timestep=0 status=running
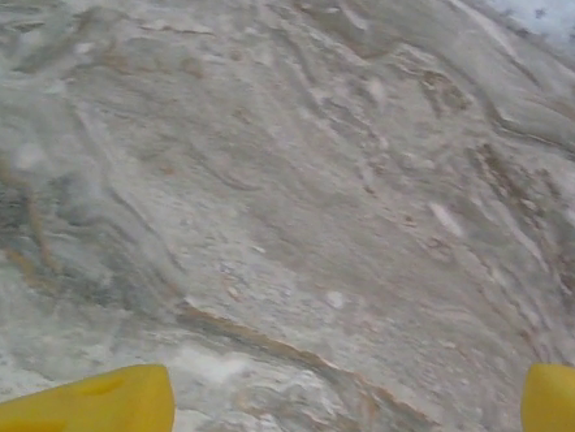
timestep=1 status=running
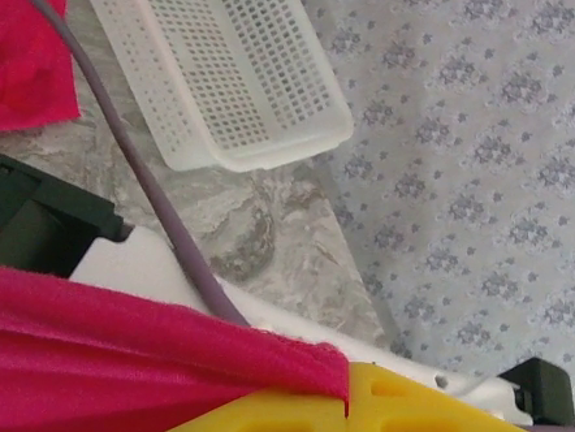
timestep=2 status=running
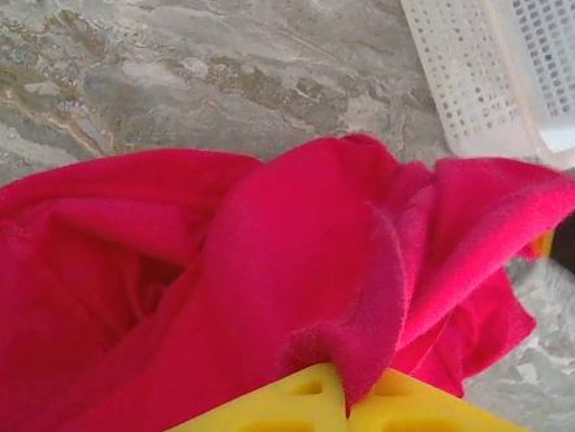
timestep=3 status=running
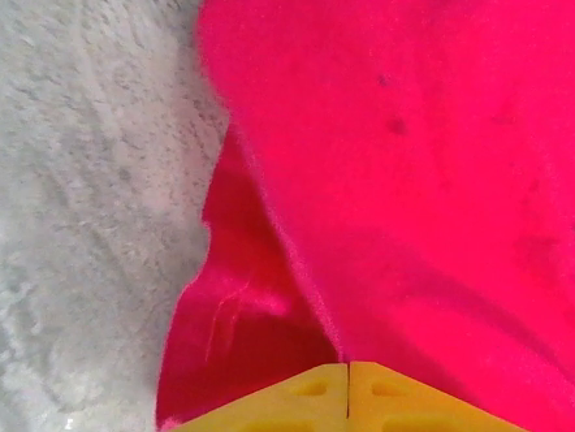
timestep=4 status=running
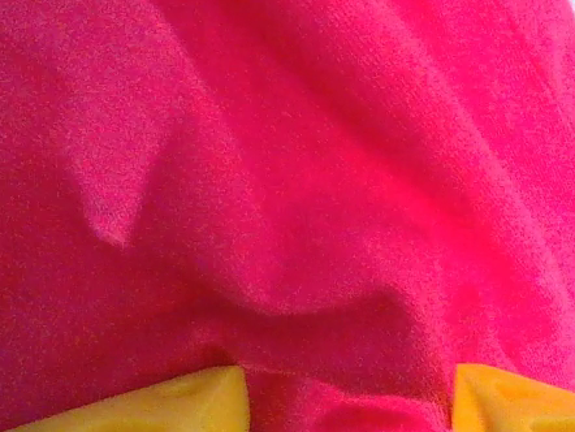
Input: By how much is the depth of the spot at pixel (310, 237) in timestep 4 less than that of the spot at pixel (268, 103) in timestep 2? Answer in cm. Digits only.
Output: 27.0
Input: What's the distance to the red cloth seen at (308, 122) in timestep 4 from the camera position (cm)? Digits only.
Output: 9.2
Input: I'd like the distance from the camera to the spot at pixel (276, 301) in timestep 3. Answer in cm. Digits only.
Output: 17.6
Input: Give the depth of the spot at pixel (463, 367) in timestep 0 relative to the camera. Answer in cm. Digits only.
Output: 31.4
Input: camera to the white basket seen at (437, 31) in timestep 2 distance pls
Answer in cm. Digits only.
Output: 42.9
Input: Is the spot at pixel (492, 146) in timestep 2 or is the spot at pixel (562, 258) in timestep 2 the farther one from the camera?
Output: spot at pixel (492, 146) in timestep 2
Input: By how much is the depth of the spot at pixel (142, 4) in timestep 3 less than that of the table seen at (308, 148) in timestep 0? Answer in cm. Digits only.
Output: 17.4
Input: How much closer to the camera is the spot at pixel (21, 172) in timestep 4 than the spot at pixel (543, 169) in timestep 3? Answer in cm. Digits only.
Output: 13.6
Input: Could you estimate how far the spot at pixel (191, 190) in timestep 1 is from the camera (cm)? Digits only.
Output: 55.9
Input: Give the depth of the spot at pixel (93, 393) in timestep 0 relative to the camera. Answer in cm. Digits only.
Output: 8.2
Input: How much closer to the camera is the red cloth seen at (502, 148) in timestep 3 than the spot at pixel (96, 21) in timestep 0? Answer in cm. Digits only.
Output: 10.5
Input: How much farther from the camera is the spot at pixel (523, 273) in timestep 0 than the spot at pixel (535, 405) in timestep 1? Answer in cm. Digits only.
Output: 16.6
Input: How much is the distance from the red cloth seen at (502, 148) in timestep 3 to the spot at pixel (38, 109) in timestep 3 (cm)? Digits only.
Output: 16.8
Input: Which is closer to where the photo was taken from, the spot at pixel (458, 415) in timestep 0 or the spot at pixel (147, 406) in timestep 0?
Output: spot at pixel (147, 406) in timestep 0
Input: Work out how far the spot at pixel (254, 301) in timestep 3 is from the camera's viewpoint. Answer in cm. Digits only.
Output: 17.4
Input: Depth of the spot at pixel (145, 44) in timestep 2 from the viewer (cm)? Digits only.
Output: 32.0
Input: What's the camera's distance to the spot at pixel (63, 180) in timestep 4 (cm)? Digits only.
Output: 7.6
